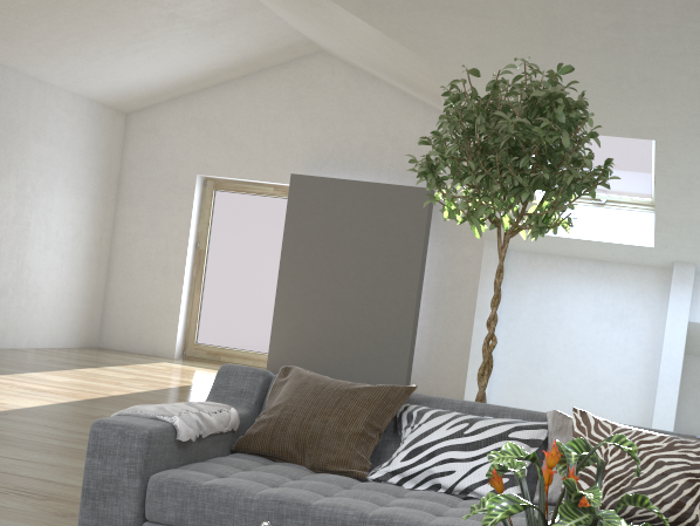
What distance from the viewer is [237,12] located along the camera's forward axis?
10.5 meters

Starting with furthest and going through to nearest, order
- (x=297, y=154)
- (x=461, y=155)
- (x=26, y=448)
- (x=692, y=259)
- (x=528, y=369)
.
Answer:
(x=297, y=154), (x=528, y=369), (x=692, y=259), (x=26, y=448), (x=461, y=155)

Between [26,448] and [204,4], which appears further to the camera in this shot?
[204,4]

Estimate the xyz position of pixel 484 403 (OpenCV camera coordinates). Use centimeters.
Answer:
(48, 51, 370)

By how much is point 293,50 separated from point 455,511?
9337mm

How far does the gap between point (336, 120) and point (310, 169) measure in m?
0.62

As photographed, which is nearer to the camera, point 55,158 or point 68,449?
point 68,449

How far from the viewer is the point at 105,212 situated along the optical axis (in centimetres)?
1254

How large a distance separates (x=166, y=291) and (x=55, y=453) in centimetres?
699

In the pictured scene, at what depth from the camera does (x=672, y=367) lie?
9.53m

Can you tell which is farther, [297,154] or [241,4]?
[297,154]

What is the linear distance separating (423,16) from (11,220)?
5.54 metres

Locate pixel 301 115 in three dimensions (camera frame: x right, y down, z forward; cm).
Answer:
(-53, -166, 1204)

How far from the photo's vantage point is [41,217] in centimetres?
1143

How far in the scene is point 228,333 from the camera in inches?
487

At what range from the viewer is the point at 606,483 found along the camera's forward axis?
3072 mm

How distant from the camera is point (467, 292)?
11259mm

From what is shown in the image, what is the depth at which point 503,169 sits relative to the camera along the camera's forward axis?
4010 millimetres

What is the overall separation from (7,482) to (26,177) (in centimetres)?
691

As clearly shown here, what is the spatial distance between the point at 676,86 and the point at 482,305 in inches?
140

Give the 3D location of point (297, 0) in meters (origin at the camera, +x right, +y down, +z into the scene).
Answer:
(-0.39, -2.06, 8.49)

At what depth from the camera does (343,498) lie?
3.06m

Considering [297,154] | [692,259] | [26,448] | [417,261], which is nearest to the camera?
[26,448]
